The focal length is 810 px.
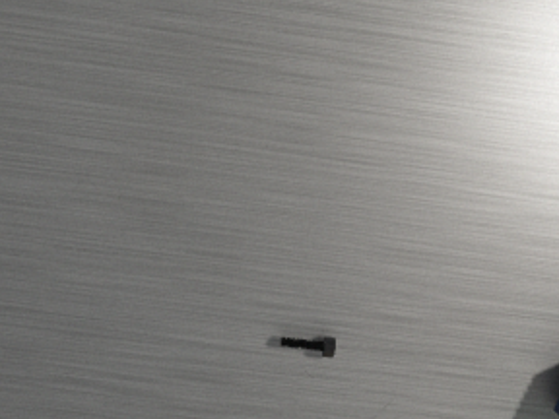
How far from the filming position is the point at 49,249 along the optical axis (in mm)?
363

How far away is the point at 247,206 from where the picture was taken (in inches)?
14.26

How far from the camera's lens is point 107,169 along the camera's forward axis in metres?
0.359

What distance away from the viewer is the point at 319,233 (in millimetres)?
364
